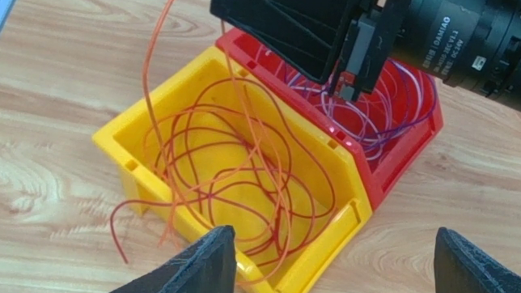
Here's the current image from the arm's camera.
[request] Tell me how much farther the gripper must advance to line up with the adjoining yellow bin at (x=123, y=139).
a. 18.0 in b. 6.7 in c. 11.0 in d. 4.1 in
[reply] b.
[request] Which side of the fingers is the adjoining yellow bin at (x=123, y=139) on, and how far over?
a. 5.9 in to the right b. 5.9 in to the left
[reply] b.
